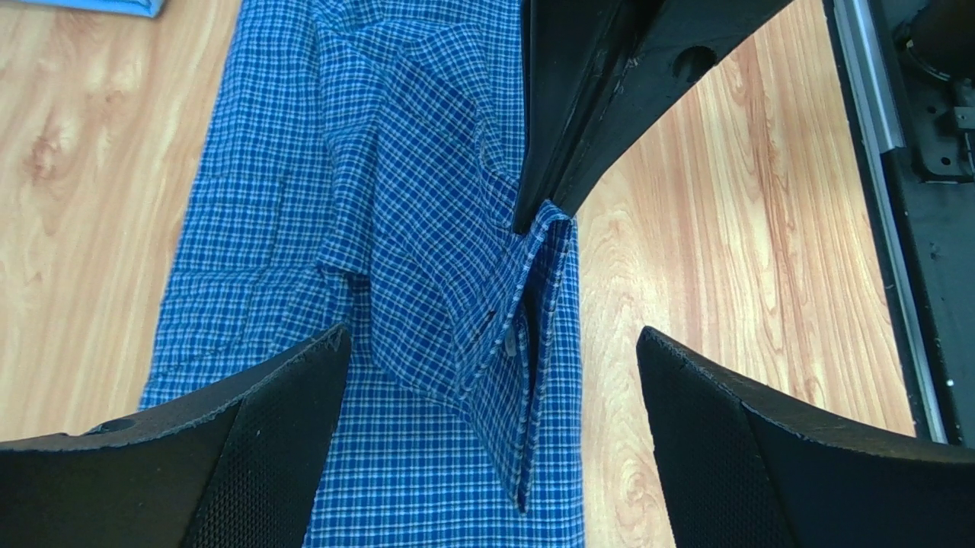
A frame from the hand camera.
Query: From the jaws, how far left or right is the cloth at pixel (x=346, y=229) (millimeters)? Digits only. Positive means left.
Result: +76
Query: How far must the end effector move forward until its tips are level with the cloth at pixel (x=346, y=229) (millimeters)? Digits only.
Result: 101
